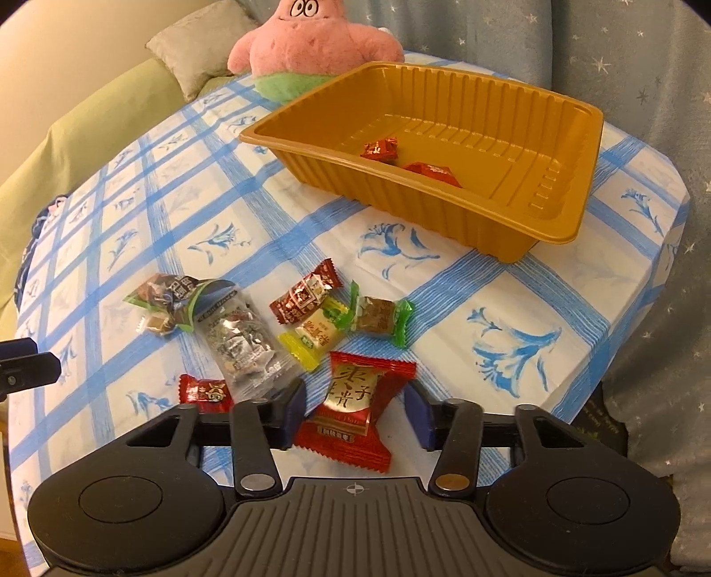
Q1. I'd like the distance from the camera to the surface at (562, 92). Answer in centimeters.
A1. 39.8 centimeters.

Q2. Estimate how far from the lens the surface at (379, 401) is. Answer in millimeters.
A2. 162 millimeters.

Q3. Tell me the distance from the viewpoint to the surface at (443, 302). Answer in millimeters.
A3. 205 millimeters.

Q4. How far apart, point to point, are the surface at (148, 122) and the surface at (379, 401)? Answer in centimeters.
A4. 150.0 centimeters.

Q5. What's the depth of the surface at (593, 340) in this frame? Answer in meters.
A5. 0.168 meters.

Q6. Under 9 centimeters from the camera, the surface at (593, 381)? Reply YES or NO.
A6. NO.

